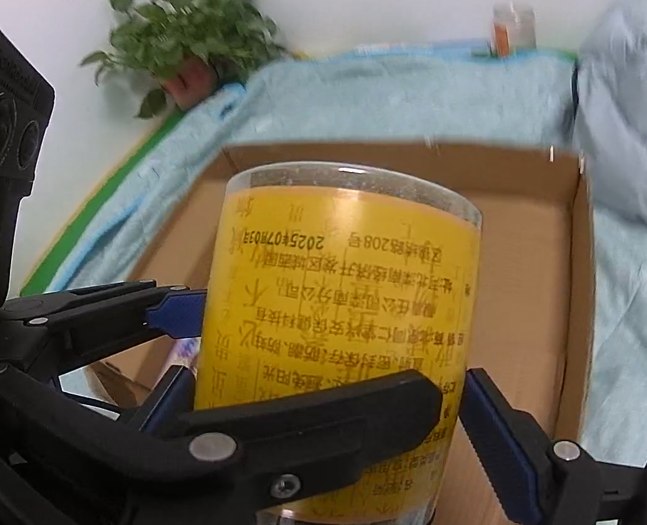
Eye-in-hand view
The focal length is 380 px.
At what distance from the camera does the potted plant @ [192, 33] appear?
Approximately 27.2 in.
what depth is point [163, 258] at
16.0 in from the camera.
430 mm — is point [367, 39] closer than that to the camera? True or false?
False
